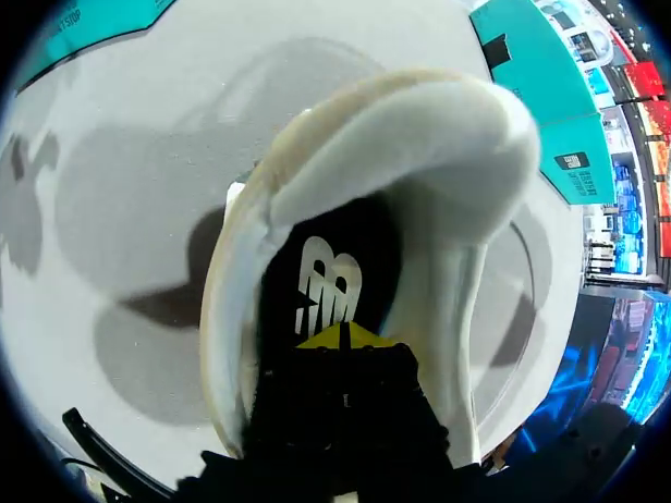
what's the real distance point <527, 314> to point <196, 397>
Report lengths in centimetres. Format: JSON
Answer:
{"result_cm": 39.4}
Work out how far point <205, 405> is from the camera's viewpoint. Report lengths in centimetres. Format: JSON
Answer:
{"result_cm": 11.6}
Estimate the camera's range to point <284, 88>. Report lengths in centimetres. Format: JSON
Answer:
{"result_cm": 12.1}
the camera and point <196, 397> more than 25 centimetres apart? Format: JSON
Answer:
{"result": false}
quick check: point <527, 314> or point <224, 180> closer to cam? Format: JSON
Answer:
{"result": "point <224, 180>"}
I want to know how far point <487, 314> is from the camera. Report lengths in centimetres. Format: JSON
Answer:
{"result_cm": 19.8}
